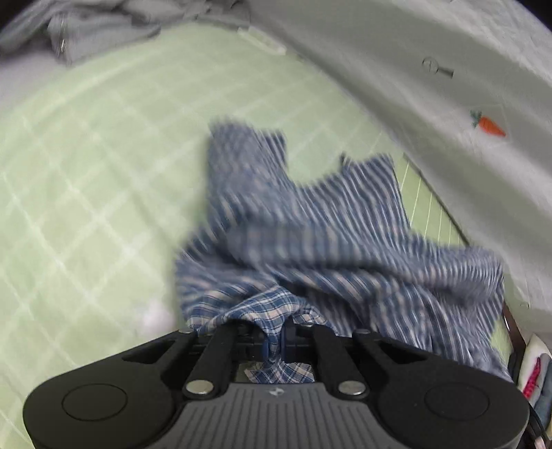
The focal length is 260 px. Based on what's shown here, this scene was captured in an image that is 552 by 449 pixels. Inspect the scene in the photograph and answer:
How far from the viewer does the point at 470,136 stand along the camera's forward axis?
0.30 metres

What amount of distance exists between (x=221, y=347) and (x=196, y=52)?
0.34 m

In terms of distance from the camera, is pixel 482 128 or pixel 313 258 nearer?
pixel 313 258

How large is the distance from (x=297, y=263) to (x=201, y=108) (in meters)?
0.18

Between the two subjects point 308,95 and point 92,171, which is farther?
point 308,95

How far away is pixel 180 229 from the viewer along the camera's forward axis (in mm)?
181

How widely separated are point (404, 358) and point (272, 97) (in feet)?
1.00

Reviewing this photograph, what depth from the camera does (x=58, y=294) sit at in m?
0.13

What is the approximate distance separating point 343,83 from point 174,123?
0.30 meters

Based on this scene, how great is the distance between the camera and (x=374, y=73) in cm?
31.6

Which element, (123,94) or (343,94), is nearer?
(123,94)

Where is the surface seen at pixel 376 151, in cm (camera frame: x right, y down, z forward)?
(14.8, -15.1, 34.2)

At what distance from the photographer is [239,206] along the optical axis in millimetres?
182

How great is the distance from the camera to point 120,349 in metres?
0.14

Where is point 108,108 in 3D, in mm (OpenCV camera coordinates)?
(-157, -135, 176)

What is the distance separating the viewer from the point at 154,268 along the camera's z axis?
165mm

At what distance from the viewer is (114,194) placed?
0.537ft

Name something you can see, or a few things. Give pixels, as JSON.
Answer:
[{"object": "rumpled blue plaid shirt", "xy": [311, 242]}]
